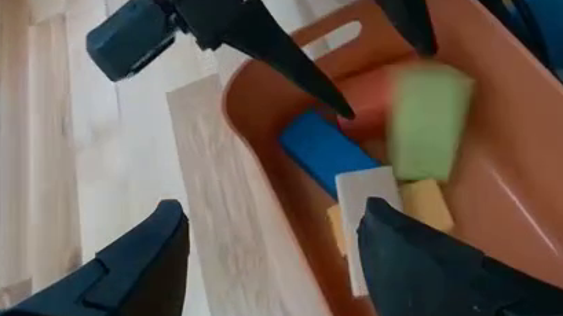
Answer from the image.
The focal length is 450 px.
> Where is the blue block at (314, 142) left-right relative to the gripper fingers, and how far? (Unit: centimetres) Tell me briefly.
For the blue block at (314, 142): 4.0 cm to the right.
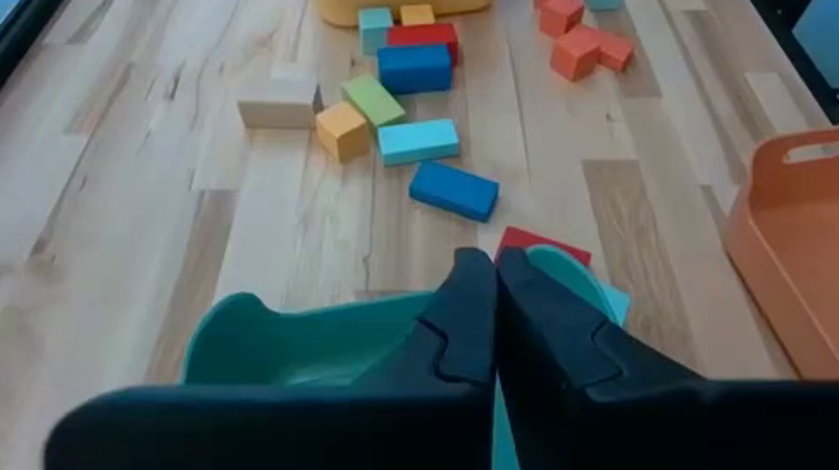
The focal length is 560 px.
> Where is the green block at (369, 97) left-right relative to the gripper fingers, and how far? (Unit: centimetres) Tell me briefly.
For the green block at (369, 97): 6.8 cm to the left.
